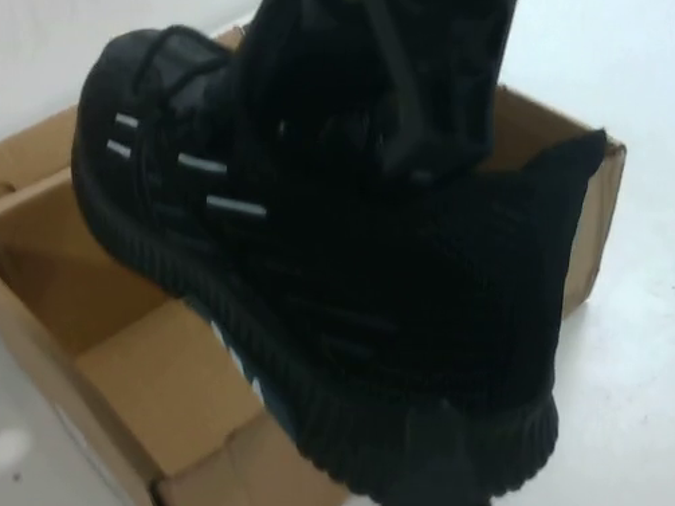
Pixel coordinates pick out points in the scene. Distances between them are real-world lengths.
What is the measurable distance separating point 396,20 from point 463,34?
0.018m

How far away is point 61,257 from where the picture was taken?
0.499 meters

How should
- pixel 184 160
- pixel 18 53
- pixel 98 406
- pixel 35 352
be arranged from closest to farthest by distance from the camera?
pixel 184 160, pixel 98 406, pixel 35 352, pixel 18 53

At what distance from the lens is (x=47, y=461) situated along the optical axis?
0.489 m

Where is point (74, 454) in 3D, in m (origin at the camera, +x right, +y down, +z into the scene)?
(-0.159, 0.122, 0.491)

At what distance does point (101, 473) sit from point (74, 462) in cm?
2.8

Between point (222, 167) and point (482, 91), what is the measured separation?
0.097 m

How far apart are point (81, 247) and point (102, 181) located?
213 millimetres

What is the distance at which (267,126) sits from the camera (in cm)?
26.1

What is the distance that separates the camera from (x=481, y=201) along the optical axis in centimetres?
22.0

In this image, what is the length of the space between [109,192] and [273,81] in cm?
8.5

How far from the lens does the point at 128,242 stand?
0.292 m

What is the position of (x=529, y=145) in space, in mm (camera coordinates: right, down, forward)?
(123, -68, 526)

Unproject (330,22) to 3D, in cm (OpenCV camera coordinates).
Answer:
(-0.2, -6.3, 22.9)

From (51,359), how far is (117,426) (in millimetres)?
57

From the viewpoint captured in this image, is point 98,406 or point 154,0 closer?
point 98,406

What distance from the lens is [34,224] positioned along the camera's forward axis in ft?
1.568

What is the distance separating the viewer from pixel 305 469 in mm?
405

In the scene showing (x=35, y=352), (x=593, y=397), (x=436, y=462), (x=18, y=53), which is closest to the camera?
(x=436, y=462)

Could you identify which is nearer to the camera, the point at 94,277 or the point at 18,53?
the point at 94,277

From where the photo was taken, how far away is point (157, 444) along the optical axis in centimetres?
48.6

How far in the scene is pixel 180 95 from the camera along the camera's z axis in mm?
293

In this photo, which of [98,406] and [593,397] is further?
[593,397]
